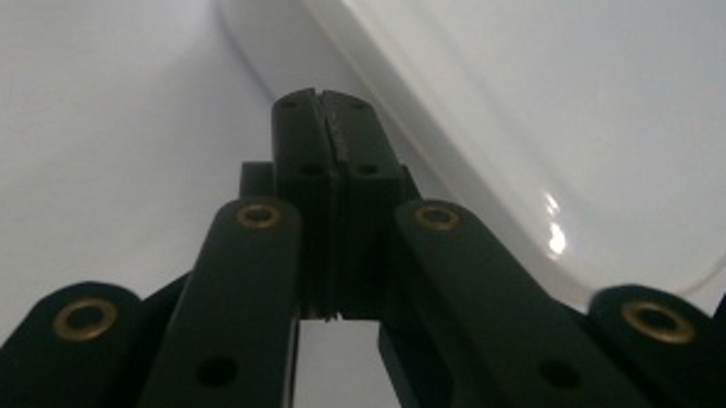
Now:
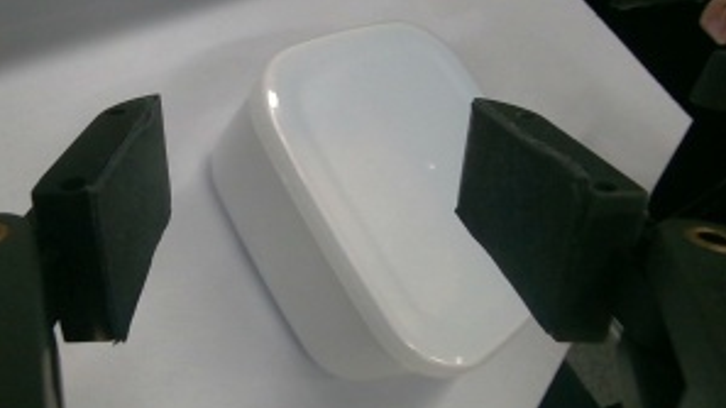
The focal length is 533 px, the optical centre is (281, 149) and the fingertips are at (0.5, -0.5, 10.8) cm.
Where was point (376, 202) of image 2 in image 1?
[487, 21]
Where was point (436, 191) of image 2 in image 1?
out of view
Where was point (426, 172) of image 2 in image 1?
out of view
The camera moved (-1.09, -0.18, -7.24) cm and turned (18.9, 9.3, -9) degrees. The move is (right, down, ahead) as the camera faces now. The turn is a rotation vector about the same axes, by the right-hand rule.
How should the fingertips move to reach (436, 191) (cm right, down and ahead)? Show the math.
In image 1: out of view, so can't triangulate
Estimated depth ~ 19.1 cm
Right of the camera = (x - centre x) * depth / focal length = (436 - 281) * 19.1 / 533 = 5.6 cm
Down from the camera = (y - centre y) * depth / focal length = (191 - 149) * 19.1 / 533 = 1.5 cm
Offset = (right, down, depth) - fingertips = (5.6, 1.5, 19.1) - (0.5, -0.5, 10.8) = (5.1, 2.0, 8.3) cm
Between the fingers? no
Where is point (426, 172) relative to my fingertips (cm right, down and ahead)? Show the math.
In image 1: out of view, so can't triangulate
Estimated depth ~ 19.3 cm
Right of the camera = (x - centre x) * depth / focal length = (426 - 281) * 19.3 / 533 = 5.3 cm
Down from the camera = (y - centre y) * depth / focal length = (172 - 149) * 19.3 / 533 = 0.8 cm
Offset = (right, down, depth) - fingertips = (5.3, 0.8, 19.3) - (0.5, -0.5, 10.8) = (4.8, 1.3, 8.5) cm
Between the fingers? no
